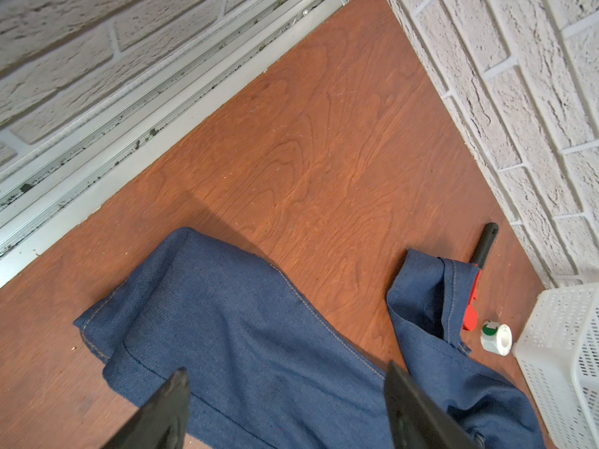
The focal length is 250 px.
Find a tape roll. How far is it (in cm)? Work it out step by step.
Pixel: (495, 337)
Opposite edges: (480, 334), (512, 342)
Span in the image = √((512 − 480)² + (342 − 334)²) = 33 px
Real span ≈ 6.3 cm
Depth = focal length × real span / span in the image = 250 × 6.3 / 33 = 47.7 cm
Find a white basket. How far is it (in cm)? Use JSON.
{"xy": [575, 354], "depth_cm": 43.8}
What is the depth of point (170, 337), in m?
0.21
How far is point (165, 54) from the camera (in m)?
0.30
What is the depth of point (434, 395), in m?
0.39
